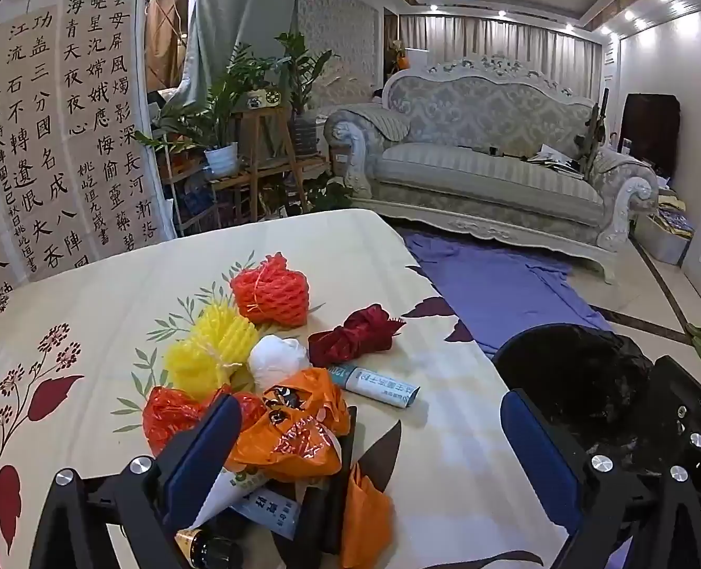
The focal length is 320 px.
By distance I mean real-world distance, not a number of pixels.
| line length pixel (200, 545) to pixel (334, 121) | 1869mm |
| depth of pixel (464, 280) | 1382mm |
| far object pixel (380, 296) vs pixel (200, 545) | pixel (380, 296) |
| pixel (334, 121) z distance from camera | 1650mm |
| pixel (424, 212) / pixel (380, 296) distance | 1492mm |
| camera proximity pixel (505, 345) vs pixel (102, 262) | pixel (505, 345) |
| Euclidean distance pixel (464, 280) to pixel (102, 262) | 1340mm |
| depth at pixel (424, 212) | 1684mm |
